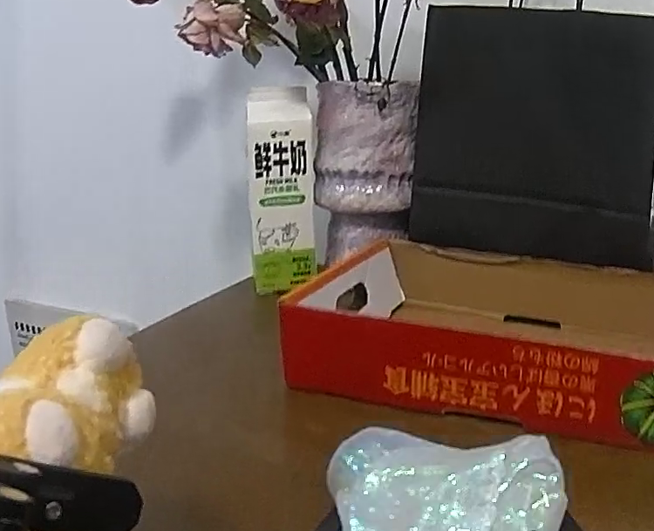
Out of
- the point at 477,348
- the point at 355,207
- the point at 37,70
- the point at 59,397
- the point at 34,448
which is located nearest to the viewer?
the point at 34,448

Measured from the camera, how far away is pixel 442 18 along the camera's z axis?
64.5 cm

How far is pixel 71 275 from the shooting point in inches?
46.91

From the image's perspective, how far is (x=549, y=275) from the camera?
61.6 cm

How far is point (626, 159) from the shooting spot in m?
0.572

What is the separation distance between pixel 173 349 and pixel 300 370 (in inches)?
6.54

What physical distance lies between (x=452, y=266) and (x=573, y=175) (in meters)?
0.156

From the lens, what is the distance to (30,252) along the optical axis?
1.242 metres

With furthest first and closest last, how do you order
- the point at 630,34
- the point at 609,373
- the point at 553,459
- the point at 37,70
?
the point at 37,70
the point at 630,34
the point at 609,373
the point at 553,459

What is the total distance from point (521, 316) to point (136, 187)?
0.690 meters

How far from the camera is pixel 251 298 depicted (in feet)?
2.420

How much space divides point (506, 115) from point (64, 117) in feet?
2.706

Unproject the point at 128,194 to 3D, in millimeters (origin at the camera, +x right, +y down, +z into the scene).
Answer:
(-338, -127, 1065)

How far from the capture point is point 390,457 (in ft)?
0.416

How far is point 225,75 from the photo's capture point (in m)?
0.918

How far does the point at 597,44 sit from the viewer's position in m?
0.565

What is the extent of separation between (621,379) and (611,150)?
0.920 ft

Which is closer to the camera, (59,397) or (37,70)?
(59,397)

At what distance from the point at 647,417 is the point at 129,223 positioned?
2.964ft

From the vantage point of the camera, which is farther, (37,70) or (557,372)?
(37,70)

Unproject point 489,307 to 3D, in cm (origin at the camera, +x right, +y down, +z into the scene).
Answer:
(16.7, 4.2, 65.3)

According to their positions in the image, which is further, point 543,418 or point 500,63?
point 500,63

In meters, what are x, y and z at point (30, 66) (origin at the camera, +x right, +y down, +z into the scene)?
(-0.584, -0.397, 1.129)
